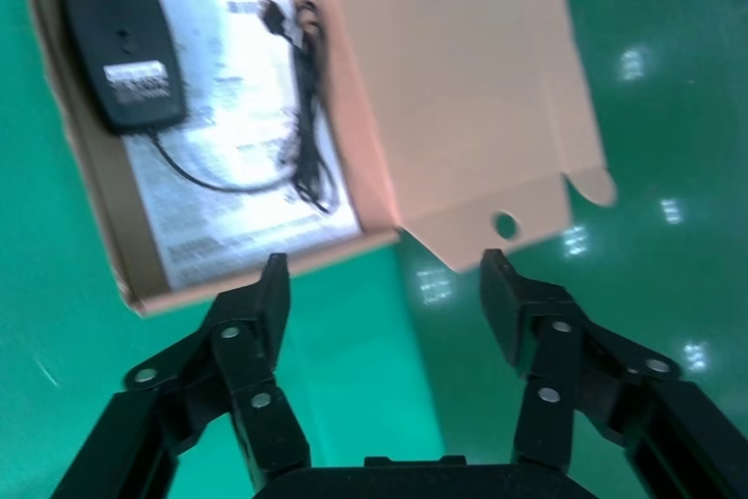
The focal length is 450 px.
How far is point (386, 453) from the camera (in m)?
0.37
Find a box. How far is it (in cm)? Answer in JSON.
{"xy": [460, 111], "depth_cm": 34.6}
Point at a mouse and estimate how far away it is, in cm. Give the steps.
Pixel: (117, 28)
Edge pixels: (83, 74), (173, 46)
Apparent span = √((173 − 83)² + (74 − 46)²) = 94 px
True span ≈ 5.9 cm
Distance = focal length × true span / apparent span = 450 × 5.9 / 94 = 28.2 cm
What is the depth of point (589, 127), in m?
0.40
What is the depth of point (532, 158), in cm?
37.4
